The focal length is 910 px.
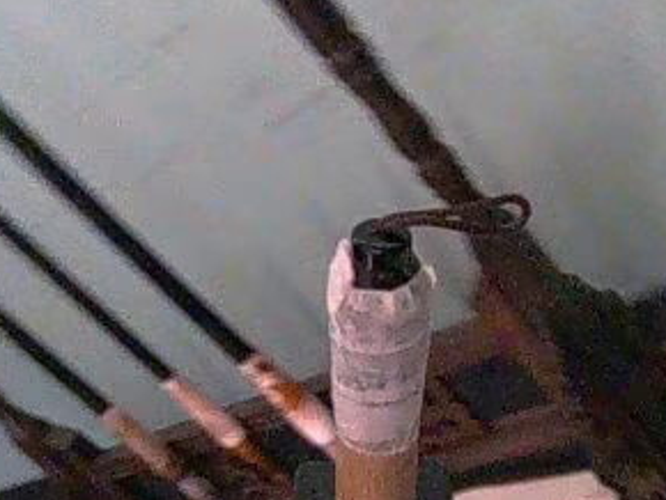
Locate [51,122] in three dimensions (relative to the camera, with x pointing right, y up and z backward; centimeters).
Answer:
(-14.3, 6.5, -45.7)

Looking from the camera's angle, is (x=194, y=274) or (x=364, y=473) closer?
(x=364, y=473)

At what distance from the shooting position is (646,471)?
0.935 ft

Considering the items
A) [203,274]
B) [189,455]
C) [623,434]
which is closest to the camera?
[623,434]

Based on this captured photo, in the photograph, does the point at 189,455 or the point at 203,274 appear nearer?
the point at 189,455

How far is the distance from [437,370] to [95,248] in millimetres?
276

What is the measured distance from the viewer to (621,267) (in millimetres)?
412

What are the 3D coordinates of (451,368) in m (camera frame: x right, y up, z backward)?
(0.039, -0.039, -0.305)

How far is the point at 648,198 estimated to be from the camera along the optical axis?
1.251 feet

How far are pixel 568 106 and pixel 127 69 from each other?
0.200 m

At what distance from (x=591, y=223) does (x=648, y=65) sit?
8.4 cm

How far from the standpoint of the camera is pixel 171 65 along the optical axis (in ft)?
1.337

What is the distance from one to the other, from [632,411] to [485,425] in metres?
0.055

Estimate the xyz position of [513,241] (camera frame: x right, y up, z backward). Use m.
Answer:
(0.052, 0.003, -0.262)

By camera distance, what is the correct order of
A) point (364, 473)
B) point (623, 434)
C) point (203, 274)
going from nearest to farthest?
point (364, 473) → point (623, 434) → point (203, 274)

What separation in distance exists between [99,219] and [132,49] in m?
0.147

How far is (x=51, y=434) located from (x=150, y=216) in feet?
0.425

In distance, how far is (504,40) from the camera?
34.9 centimetres

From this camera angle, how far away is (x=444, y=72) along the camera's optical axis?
0.367m

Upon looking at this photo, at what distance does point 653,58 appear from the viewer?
0.336m

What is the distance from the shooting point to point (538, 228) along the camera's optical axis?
411mm

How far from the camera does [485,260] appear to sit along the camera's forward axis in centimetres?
26.4

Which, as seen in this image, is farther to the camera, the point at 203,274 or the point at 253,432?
the point at 203,274
